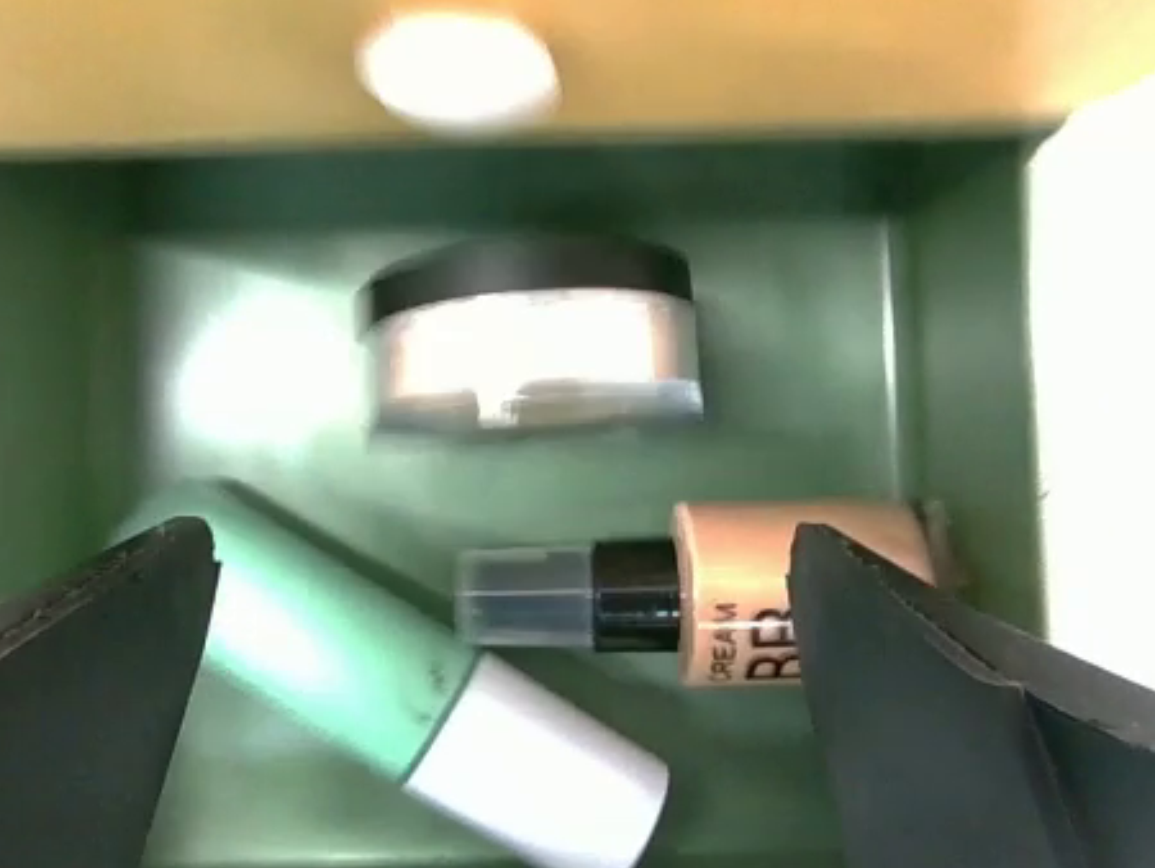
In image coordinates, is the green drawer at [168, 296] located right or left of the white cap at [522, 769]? Left.
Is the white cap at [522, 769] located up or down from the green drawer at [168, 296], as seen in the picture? Down.
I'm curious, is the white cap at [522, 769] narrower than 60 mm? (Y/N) Y.
